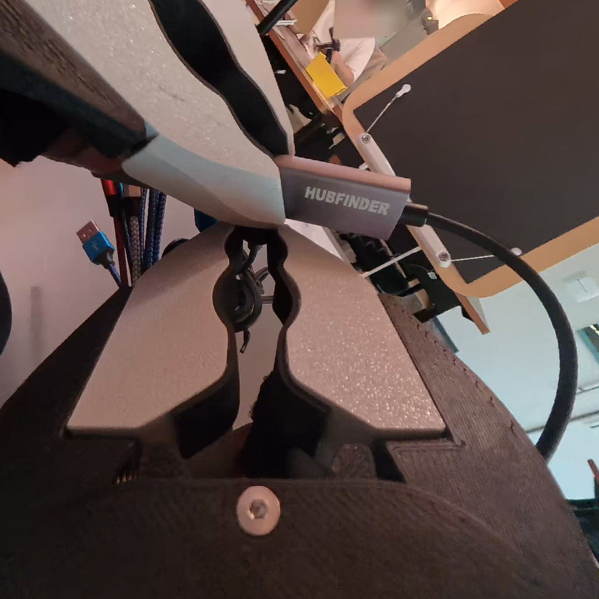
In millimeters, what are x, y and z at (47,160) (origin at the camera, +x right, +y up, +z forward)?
(-183, 102, 242)

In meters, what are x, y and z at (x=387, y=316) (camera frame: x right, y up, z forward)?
(0.020, -0.003, 0.091)

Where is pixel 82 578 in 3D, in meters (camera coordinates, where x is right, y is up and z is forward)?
(-0.026, -0.032, 0.046)

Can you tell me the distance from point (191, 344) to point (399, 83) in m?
0.55

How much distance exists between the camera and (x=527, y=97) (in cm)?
48.9

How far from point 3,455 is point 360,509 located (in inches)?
2.17

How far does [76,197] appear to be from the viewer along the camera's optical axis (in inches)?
9.85

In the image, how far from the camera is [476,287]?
530mm

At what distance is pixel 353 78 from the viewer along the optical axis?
7.441ft

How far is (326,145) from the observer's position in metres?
2.28

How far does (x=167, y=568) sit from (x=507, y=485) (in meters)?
0.05

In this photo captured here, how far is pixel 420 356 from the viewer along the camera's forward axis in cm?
8.3

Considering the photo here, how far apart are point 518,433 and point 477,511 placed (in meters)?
0.02

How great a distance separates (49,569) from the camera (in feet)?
0.15

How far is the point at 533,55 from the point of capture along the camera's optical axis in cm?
48.3

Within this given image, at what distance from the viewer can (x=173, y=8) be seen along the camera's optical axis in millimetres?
82
